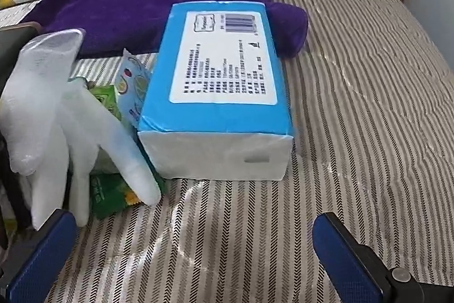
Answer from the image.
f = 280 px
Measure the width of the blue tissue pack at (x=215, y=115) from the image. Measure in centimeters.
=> 8.2 centimeters
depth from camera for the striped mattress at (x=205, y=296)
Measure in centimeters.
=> 14.6 centimeters
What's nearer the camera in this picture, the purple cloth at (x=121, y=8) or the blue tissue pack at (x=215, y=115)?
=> The blue tissue pack
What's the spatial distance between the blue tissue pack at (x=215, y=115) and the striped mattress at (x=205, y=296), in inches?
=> 4.2 inches
